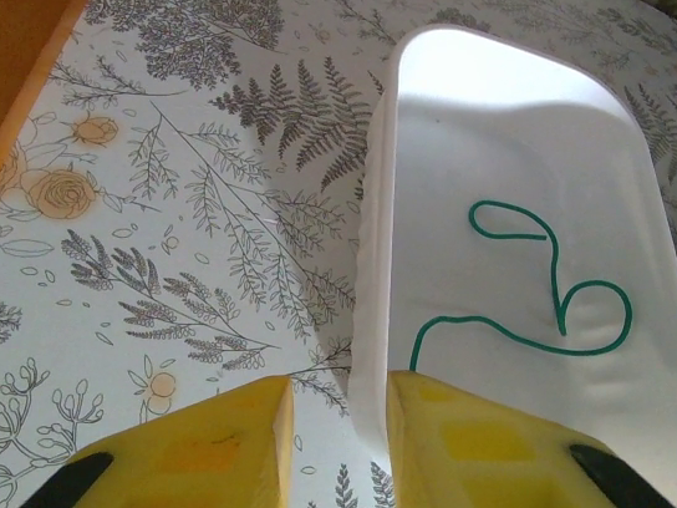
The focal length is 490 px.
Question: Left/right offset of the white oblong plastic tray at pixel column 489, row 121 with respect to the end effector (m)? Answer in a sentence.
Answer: The left/right displacement of the white oblong plastic tray at pixel column 489, row 121 relative to the tool tip is 0.104 m right.

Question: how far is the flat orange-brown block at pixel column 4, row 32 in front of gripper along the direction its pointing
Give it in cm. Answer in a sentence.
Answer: The forward distance from the fingertips along the gripper's axis to the flat orange-brown block at pixel column 4, row 32 is 18.7 cm.

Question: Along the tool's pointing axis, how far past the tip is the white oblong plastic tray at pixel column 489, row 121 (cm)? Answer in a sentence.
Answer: In the pointing direction, the distance still to close between the jaws and the white oblong plastic tray at pixel column 489, row 121 is 25.2 cm.

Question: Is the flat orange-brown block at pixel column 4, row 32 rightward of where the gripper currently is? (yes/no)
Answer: No.

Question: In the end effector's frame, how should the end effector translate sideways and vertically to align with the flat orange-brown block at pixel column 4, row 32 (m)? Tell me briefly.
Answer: Move the gripper 0.166 m left and 0.051 m up.

